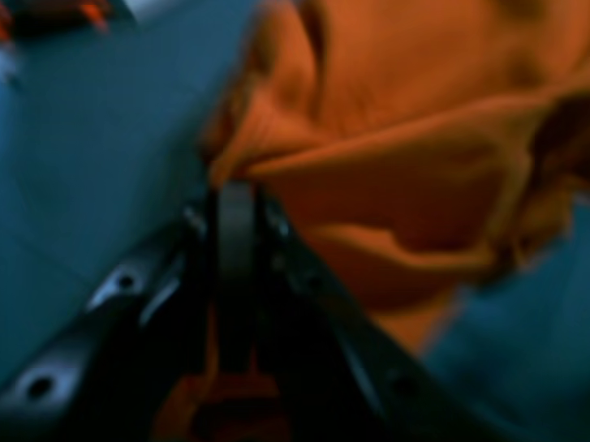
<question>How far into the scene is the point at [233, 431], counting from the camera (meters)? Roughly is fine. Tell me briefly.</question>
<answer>0.21 meters from the camera.</answer>
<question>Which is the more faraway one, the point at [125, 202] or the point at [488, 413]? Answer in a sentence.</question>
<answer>I think the point at [125, 202].</answer>
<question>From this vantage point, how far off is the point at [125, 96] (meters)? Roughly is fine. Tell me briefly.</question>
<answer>Roughly 0.34 meters from the viewpoint.</answer>
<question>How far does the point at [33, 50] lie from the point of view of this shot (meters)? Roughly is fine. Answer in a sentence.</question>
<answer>I'd say 0.39 meters.</answer>
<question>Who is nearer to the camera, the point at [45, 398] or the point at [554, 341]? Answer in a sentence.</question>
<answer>The nearer one is the point at [45, 398].</answer>
